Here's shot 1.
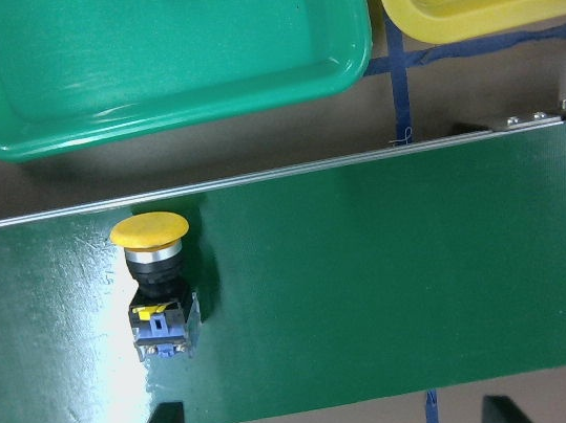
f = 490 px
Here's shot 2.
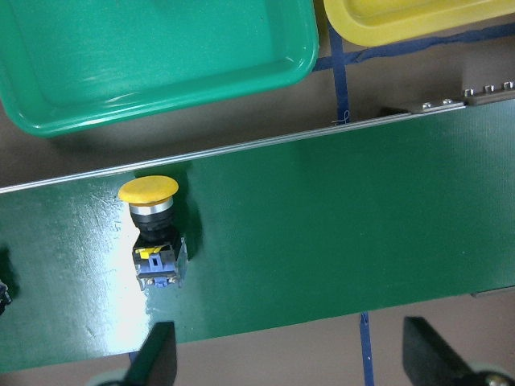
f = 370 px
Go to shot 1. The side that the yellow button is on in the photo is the left.
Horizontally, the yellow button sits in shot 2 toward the left.
